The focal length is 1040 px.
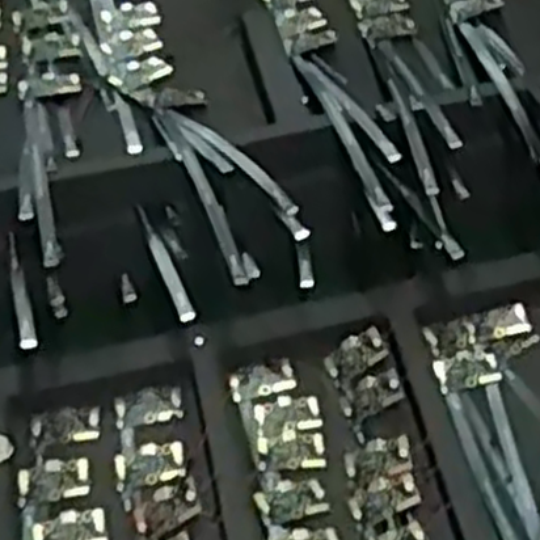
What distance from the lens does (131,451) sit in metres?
0.588

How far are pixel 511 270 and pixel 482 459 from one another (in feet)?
0.391

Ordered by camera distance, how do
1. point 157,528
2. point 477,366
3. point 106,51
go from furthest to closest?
1. point 106,51
2. point 477,366
3. point 157,528

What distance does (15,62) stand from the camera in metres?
0.666

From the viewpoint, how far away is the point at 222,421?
59.3 centimetres

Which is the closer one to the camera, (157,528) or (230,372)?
(157,528)

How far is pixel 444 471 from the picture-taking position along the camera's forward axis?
55.9 cm

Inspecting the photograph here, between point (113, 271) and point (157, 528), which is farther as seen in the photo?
point (113, 271)

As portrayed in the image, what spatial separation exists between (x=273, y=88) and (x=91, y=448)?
232mm

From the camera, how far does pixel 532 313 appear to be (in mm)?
621

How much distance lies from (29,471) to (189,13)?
313 millimetres

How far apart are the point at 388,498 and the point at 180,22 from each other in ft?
1.114

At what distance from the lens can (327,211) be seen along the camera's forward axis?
62.5cm

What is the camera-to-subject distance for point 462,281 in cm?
62.3

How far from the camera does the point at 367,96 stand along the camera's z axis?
1.989ft

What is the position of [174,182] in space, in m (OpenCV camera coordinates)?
(-0.054, -0.050, 0.592)

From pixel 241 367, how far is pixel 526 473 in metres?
0.172

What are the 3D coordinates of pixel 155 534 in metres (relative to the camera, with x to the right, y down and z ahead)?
(-0.058, 0.135, 0.553)

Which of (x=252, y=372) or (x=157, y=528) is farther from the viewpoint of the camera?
(x=252, y=372)

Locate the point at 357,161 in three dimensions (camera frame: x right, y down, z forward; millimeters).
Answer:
(50, -62, 587)

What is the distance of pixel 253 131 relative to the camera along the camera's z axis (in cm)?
60.3

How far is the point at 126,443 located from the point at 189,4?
0.300 metres

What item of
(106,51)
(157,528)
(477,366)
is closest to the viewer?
(157,528)
